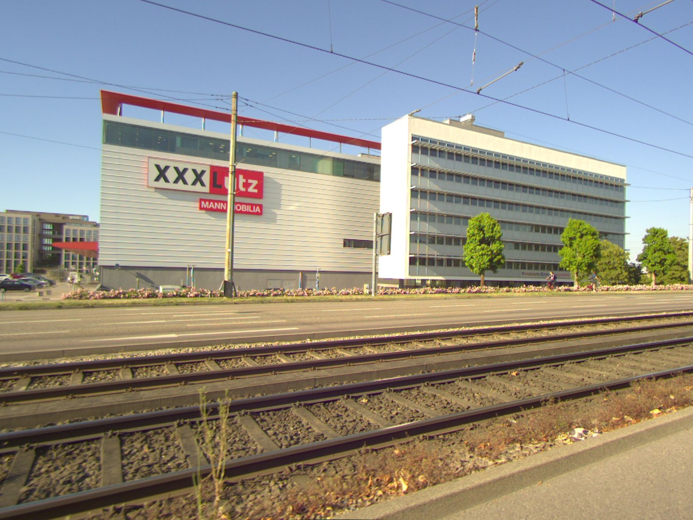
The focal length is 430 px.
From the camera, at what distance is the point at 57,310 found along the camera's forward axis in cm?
1554

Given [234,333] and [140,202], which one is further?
[140,202]

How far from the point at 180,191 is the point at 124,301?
165ft

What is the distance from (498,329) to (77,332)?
10368 mm

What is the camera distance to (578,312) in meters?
15.4

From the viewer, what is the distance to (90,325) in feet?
36.2

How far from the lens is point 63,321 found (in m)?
11.9

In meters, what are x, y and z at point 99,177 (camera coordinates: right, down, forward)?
(-35.80, -11.51, 61.49)

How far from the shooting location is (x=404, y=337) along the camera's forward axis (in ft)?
32.3

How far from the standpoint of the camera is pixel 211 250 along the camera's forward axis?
6901 cm

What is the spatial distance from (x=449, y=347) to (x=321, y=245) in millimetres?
70427

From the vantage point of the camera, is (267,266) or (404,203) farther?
(267,266)

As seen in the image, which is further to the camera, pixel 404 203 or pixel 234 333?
pixel 404 203

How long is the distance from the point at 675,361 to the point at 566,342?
5.88ft

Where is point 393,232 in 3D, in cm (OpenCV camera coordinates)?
(756, -424, 6891)

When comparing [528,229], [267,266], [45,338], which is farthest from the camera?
[528,229]

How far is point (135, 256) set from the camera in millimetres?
63623

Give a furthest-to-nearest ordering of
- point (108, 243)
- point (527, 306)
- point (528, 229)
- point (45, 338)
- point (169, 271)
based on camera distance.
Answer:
point (528, 229)
point (169, 271)
point (108, 243)
point (527, 306)
point (45, 338)

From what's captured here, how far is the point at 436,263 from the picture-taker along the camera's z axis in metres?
69.7

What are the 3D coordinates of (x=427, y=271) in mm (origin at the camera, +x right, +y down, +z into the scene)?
(13040, 1730, 68969)

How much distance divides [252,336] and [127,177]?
63.4 m

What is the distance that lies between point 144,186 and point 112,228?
7499 mm

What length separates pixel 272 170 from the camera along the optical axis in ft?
243
